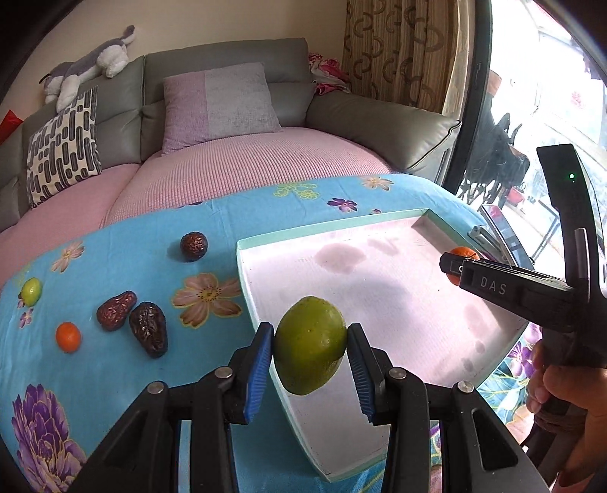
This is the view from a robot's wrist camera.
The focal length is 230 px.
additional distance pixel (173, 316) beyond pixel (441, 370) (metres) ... 0.028
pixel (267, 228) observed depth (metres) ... 0.306
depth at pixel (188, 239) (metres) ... 0.248
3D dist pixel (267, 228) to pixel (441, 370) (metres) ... 0.265
